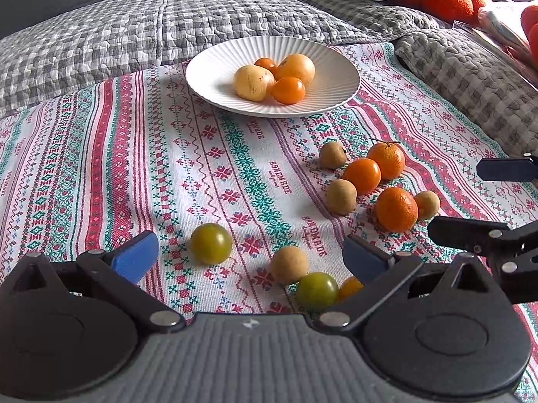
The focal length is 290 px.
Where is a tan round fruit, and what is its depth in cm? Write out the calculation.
Location: (289, 264)
Opposite edges: (273, 278), (304, 251)
Span in the image = sqrt((304 - 273)^2 + (278 - 251)^2) = 41 px
Real span: about 2.8 cm
Distance from the camera = focal length * real span / span in the image = 290 * 2.8 / 41 = 19.8 cm
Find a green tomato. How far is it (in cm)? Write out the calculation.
Location: (211, 243)
Opposite edges: (189, 244), (232, 244)
Span in the image = 232 - 189 = 43 px
Real span: about 2.9 cm
Distance from the camera = focal length * real span / span in the image = 290 * 2.9 / 43 = 19.6 cm
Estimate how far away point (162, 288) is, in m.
0.180
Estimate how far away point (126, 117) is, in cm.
32.7
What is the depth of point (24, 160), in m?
0.275
